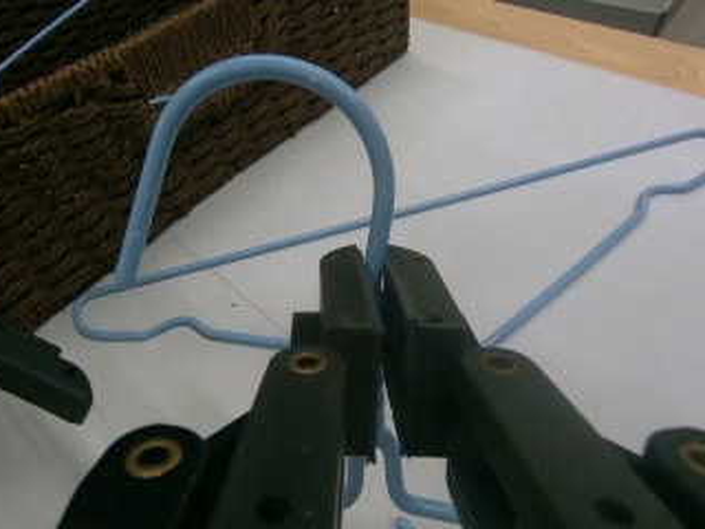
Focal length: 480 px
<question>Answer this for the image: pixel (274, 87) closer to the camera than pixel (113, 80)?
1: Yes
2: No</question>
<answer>2</answer>
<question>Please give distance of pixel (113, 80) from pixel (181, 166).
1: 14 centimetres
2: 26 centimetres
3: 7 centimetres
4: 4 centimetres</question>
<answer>3</answer>
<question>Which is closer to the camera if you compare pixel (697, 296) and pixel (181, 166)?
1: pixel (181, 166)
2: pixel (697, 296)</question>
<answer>2</answer>
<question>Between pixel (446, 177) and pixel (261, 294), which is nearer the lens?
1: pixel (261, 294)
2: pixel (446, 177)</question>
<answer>1</answer>
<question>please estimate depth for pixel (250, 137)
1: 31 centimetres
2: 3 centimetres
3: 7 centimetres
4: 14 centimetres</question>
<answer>1</answer>
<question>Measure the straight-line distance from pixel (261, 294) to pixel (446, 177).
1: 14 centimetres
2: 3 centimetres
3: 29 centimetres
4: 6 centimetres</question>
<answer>1</answer>
